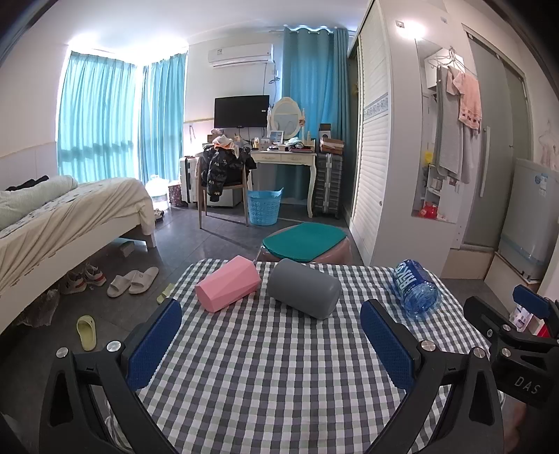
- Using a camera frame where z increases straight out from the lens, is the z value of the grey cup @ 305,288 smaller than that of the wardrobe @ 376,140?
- yes
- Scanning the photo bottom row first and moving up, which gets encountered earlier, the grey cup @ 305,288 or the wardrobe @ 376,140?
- the grey cup
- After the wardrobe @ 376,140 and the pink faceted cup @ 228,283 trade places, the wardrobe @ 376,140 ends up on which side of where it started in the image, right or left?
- left
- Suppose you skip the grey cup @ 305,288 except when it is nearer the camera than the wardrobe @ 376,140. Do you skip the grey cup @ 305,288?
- no
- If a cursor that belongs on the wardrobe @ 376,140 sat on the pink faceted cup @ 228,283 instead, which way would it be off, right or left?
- left
